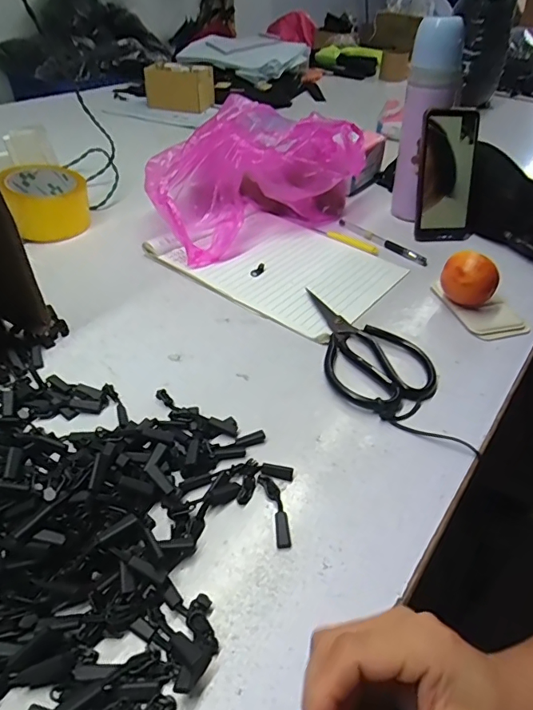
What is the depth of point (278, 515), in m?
0.320
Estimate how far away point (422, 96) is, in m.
0.589
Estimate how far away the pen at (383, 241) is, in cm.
62.5
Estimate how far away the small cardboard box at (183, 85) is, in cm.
108.8
